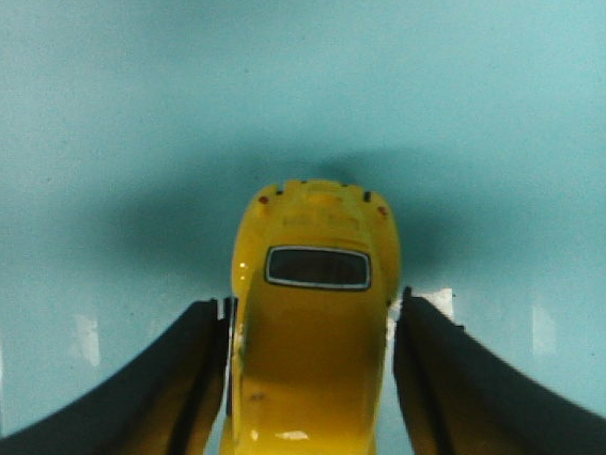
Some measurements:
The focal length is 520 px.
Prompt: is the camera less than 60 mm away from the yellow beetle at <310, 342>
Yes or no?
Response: no

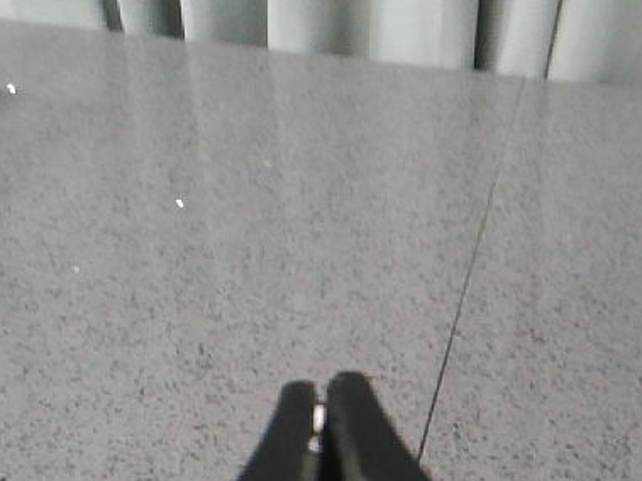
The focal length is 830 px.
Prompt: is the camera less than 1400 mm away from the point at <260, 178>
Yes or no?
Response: yes

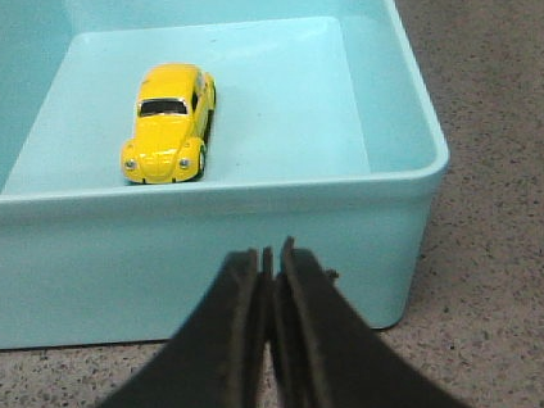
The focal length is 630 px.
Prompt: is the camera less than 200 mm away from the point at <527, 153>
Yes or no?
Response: no

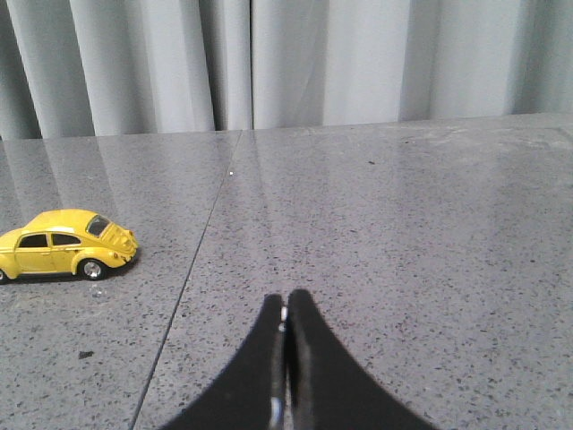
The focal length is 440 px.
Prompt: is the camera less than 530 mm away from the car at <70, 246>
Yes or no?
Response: yes

